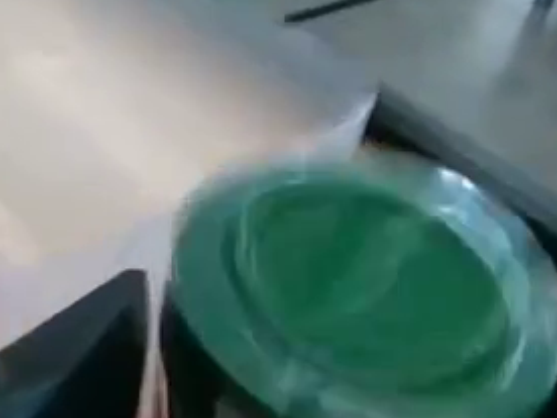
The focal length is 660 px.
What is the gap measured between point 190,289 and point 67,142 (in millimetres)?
206

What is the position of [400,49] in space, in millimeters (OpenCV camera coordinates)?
(433, -572, 2377)

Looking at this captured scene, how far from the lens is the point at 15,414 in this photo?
0.062m

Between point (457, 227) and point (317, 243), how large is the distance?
0.062ft

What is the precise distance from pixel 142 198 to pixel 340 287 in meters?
0.179

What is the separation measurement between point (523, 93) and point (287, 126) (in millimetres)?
2131

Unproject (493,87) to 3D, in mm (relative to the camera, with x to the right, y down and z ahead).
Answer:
(715, -406, 2239)

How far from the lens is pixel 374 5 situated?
2655 mm

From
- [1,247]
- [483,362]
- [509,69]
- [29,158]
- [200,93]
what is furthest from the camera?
[509,69]

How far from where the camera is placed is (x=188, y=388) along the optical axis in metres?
0.082

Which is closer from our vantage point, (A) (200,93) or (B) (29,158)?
(B) (29,158)

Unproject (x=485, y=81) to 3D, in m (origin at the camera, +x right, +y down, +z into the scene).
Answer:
(0.698, -0.433, 2.271)

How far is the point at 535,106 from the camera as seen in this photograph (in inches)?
86.41

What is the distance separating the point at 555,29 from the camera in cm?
272.8

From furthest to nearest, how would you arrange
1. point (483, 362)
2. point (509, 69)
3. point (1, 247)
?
point (509, 69)
point (1, 247)
point (483, 362)

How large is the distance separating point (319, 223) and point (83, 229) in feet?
0.530

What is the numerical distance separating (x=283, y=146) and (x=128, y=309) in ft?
0.675

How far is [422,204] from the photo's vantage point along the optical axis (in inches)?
3.63

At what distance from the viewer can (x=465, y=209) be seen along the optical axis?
0.093 metres

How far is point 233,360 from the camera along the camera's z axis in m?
0.076

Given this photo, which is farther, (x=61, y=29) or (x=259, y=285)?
(x=61, y=29)

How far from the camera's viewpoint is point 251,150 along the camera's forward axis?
0.287m

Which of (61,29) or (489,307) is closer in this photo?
(489,307)
